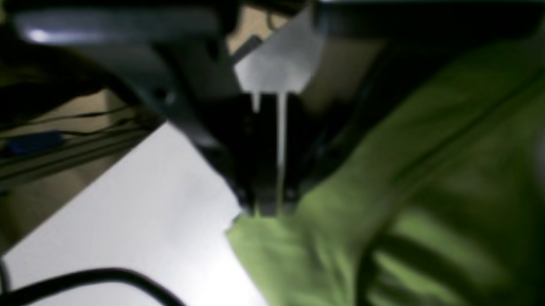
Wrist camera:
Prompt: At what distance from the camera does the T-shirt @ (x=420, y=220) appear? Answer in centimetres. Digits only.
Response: 17.2

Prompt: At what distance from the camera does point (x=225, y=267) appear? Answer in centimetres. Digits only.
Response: 25.5

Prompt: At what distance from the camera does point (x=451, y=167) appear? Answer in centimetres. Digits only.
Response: 16.1

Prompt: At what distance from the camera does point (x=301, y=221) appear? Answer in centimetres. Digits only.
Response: 20.9

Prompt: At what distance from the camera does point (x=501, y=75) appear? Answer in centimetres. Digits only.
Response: 14.5

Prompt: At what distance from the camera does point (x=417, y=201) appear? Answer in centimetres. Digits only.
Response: 17.1

